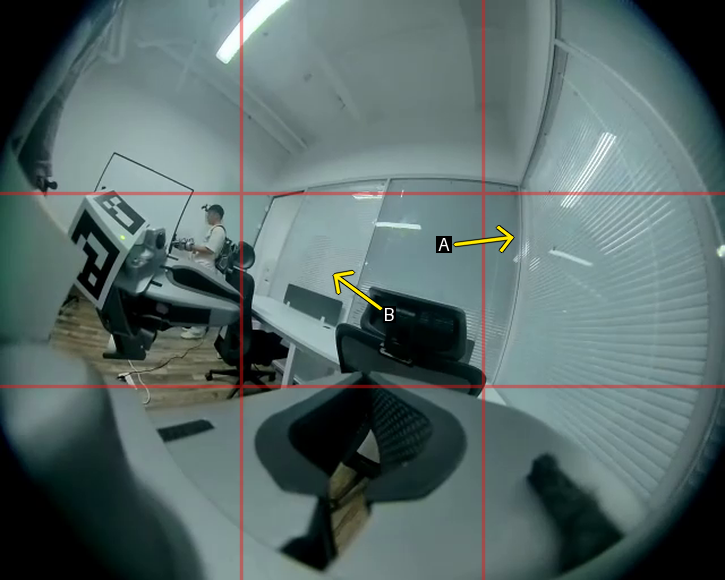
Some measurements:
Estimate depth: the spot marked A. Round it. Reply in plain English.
From the look of it, the spot marked A is 1.1 m from the camera.

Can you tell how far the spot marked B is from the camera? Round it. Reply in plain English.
The estimated depth of the spot marked B from the camera is 1.7 m.

